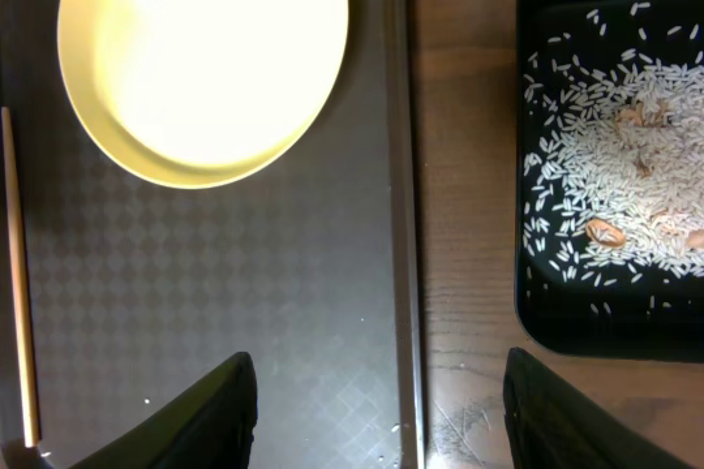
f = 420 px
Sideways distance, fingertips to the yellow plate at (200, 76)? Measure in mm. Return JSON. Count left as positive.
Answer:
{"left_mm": 108}
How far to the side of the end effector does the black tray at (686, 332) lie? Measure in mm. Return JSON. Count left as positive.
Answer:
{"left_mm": -161}
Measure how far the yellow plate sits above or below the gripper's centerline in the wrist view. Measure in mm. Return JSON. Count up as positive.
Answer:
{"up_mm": 51}
